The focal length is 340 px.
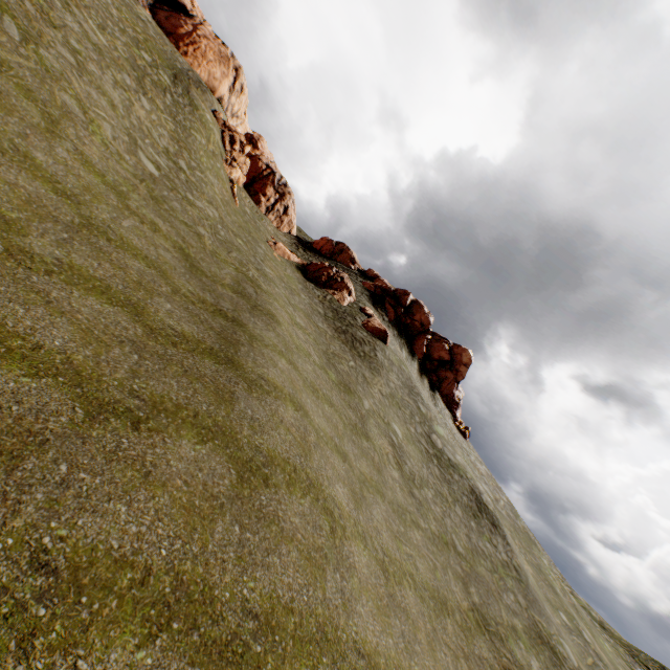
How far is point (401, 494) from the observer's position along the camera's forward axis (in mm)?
16141

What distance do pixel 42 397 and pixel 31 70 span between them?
45.6 feet

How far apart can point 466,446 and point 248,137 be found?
45789mm

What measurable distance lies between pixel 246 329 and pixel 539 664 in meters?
20.1

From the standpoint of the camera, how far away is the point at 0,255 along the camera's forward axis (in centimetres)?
679

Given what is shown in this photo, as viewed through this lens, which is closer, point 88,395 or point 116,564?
point 116,564

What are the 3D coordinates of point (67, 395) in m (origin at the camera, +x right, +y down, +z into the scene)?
(-4.54, 1.02, 5.69)

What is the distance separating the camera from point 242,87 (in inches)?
2415

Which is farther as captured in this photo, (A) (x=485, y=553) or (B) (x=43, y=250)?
(A) (x=485, y=553)

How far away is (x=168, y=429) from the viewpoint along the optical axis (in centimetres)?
652

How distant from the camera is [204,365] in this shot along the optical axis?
9.03 metres

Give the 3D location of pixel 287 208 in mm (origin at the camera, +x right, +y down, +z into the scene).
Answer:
(-6056, -16039, 42594)

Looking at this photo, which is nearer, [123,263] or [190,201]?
[123,263]

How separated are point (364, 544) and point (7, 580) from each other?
8.44 m

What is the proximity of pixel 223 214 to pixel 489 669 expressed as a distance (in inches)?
1070

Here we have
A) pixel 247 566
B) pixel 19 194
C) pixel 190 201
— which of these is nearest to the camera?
pixel 247 566

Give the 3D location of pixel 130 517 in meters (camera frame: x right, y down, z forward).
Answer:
(-3.01, 2.68, 4.92)

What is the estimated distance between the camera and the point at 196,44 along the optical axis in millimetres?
35531

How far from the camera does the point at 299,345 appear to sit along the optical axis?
1738cm

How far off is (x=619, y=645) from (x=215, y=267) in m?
53.1

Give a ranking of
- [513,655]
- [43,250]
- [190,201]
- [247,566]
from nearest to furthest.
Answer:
[247,566], [43,250], [513,655], [190,201]

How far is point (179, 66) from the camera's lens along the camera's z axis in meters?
29.7

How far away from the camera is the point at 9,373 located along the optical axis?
17.3 ft
